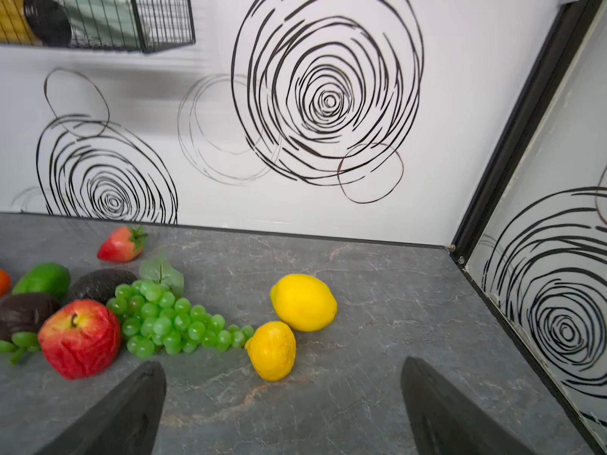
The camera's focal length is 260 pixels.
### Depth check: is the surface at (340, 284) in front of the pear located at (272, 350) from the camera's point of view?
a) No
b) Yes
a)

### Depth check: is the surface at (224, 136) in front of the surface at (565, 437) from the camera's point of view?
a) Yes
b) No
b)

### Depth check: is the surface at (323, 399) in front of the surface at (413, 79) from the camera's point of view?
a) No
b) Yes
b)

